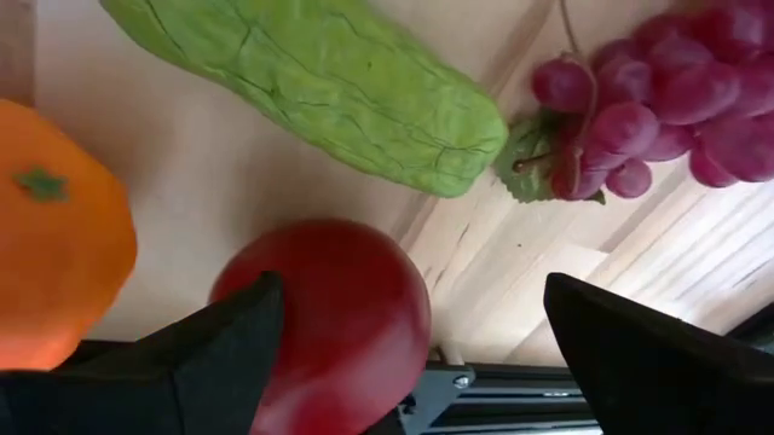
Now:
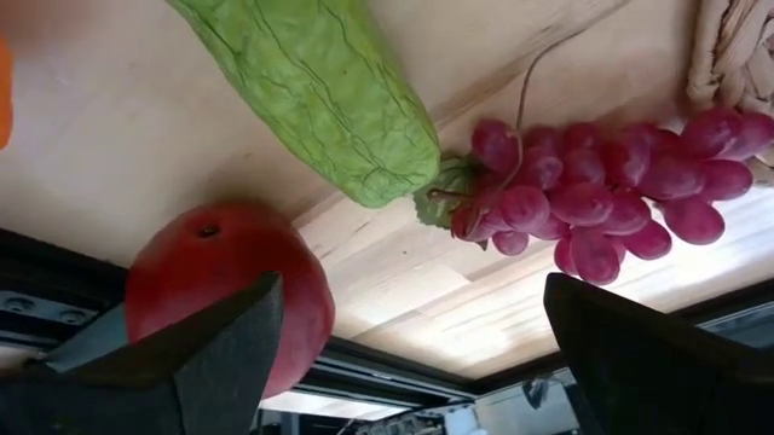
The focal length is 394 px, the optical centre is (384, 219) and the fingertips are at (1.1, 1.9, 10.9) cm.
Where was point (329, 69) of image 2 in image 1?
[355, 68]
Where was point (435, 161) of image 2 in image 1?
[499, 118]
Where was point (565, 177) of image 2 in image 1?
[658, 76]
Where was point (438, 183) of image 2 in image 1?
[520, 153]
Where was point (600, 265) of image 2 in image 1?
[758, 154]
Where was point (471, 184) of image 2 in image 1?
[554, 140]
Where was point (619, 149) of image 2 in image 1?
[716, 15]
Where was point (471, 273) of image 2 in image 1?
[604, 243]
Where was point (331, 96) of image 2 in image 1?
[367, 93]
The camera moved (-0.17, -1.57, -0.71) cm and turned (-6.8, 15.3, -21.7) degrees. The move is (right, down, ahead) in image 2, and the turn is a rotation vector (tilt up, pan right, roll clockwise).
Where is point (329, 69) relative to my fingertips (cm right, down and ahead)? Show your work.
Same point in image 1: (355, 68)
Lens distortion: small
Without the rotation = (355, 68) rotated by (6.8, -15.3, 21.7) degrees = (317, -15)
Disparity in y = -15 - 69 = -84 px
Pixels from centre = -15 - 219 = -234 px
Depth = (focal length * move down - pixels from centre * move ahead) / disparity = (394 * (-1.57) - (-234) * (-0.71)) / (-84) = (-618.58 - 166.14) / (-84) = -784.72 / (-84) = 9.3 cm
Right of the camera = (x - centre x) * depth / focal length = (329 - 384) * 9.3 / 394 = -1.3 cm
Down from the camera = (y - centre y) * depth / focal length = (69 - 219) * 9.3 / 394 = -3.5 cm
From the fingertips = (right, down, depth) - fingertips = (-1.3, -3.5, 9.3) - (1.1, 1.9, 10.9) = (-2.4, -5.4, -1.6) cm
If I closed now, would that point be between the fingertips? no
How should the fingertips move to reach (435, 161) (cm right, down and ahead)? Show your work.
Same point in image 1: (499, 118)
Lens distortion: small
Without the rotation = (499, 118) rotated by (6.8, -15.3, 21.7) degrees = (432, 104)
Disparity in y = 104 - 161 = -57 px
Pixels from centre = 104 - 219 = -115 px
Depth = (focal length * move down - pixels from centre * move ahead) / disparity = (394 * (-1.57) - (-115) * (-0.71)) / (-57) = (-618.58 - 81.65) / (-57) = -700.23 / (-57) = 12.3 cm
Right of the camera = (x - centre x) * depth / focal length = (435 - 384) * 12.3 / 394 = 1.6 cm
Down from the camera = (y - centre y) * depth / focal length = (161 - 219) * 12.3 / 394 = -1.8 cm
From the fingertips = (right, down, depth) - fingertips = (1.6, -1.8, 12.3) - (1.1, 1.9, 10.9) = (0.5, -3.7, 1.4) cm
If I closed now, would that point be between the fingertips? no
